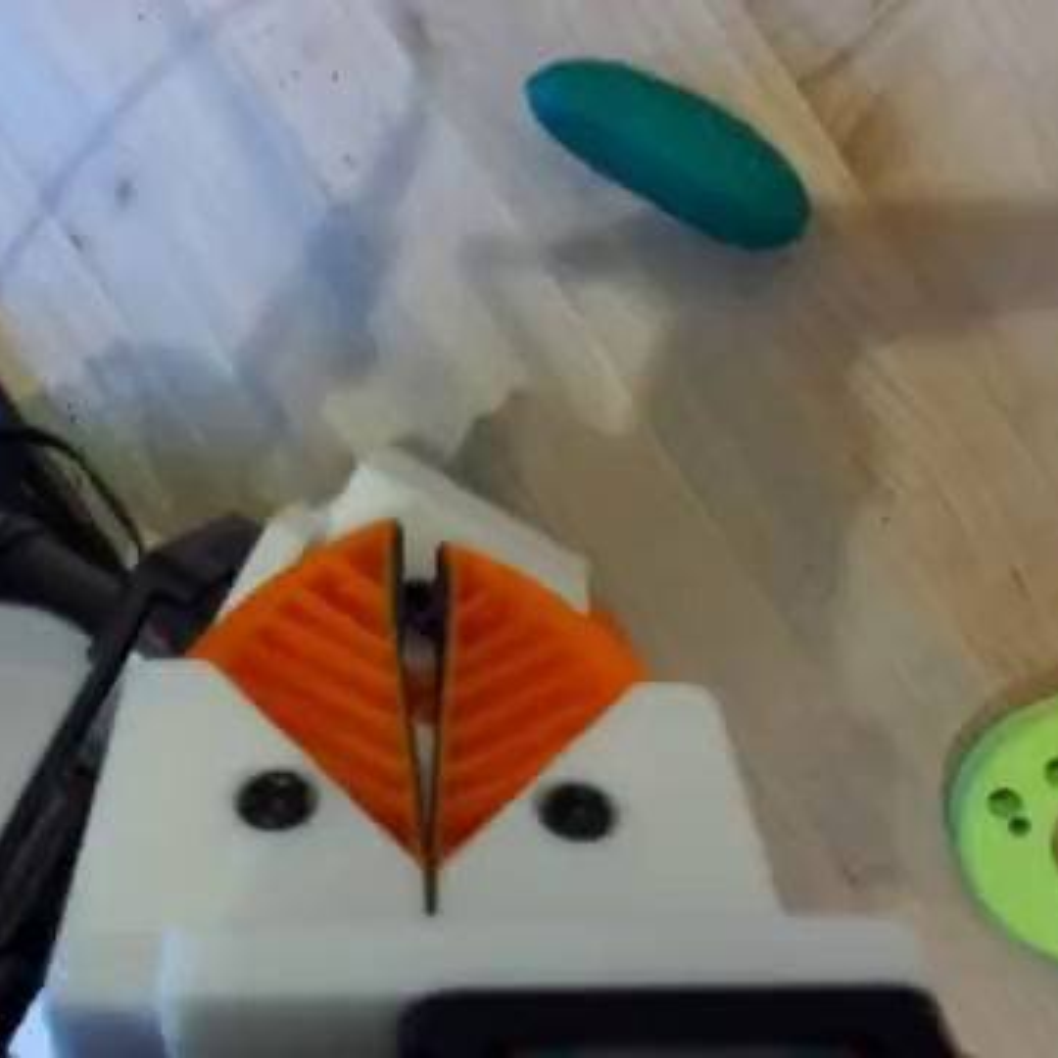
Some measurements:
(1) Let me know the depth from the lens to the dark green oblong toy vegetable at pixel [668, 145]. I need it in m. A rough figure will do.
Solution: 0.31
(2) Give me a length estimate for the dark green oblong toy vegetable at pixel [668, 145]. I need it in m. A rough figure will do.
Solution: 0.09
